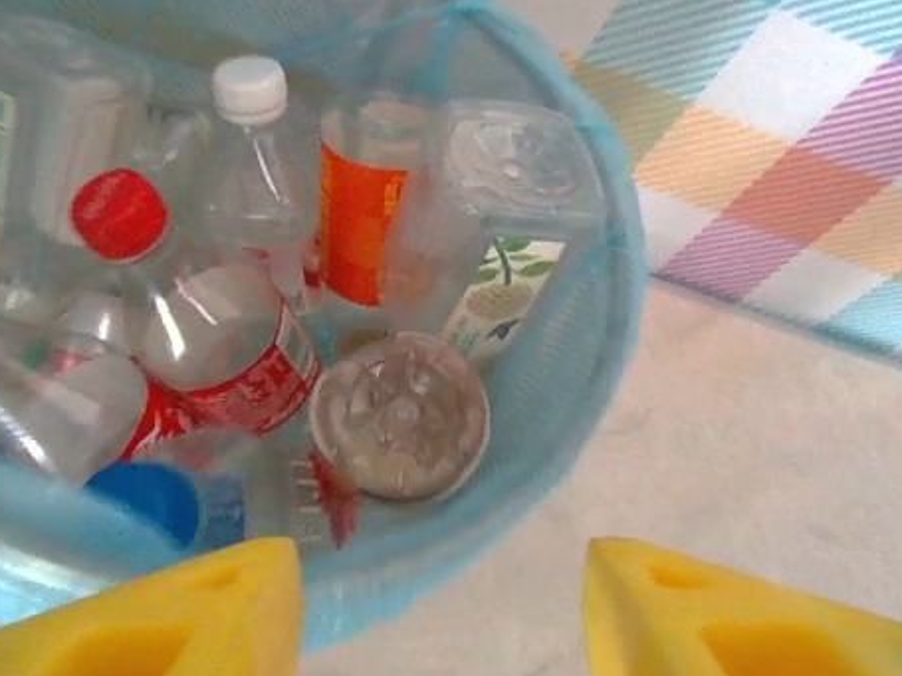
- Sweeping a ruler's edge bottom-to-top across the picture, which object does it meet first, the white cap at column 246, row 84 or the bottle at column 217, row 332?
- the bottle
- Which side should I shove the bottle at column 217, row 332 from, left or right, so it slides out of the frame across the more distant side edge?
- left
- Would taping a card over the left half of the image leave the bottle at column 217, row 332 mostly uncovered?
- no
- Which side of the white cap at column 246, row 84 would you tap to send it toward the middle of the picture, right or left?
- left
